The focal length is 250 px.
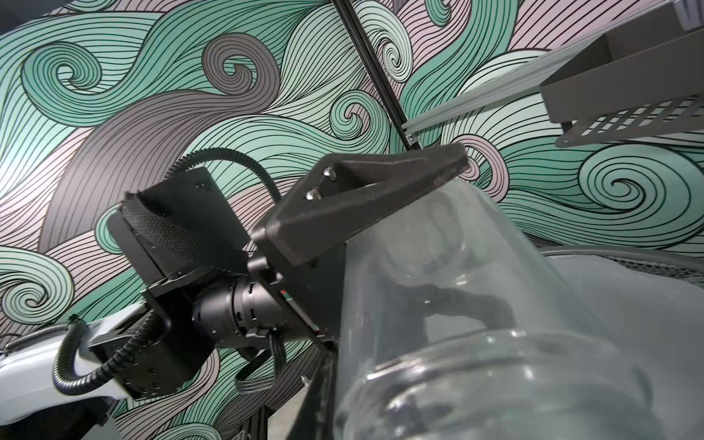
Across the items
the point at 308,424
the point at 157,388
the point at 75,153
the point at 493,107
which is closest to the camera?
the point at 308,424

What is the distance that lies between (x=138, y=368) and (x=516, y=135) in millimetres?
585

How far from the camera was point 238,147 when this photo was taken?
63.8 centimetres

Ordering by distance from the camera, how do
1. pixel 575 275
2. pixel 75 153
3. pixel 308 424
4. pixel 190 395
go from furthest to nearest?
pixel 190 395, pixel 75 153, pixel 575 275, pixel 308 424

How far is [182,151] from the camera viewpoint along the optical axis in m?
0.599

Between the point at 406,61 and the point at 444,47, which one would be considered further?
the point at 406,61

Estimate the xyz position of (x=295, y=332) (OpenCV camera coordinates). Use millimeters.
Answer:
(-35, 66, 161)

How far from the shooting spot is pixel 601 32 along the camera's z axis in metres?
0.288

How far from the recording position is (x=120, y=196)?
1.863 feet

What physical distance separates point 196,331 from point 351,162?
0.161m

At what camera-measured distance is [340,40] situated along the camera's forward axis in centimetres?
68.4

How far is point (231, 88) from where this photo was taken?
0.617 metres

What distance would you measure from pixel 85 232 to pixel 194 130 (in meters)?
0.304

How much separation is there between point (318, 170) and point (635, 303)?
239 mm

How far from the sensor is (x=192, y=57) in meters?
0.585

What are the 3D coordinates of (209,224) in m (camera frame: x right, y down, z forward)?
(-0.092, 0.002, 0.166)

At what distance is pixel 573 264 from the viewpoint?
208mm

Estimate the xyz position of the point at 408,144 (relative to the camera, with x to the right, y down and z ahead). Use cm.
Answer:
(17.0, -20.9, 75.3)

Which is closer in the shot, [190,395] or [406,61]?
[406,61]

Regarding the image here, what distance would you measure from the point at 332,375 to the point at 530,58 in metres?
0.486

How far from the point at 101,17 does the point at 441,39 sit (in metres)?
0.688

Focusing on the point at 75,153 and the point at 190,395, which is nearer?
the point at 75,153

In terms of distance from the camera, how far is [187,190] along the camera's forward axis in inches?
6.23
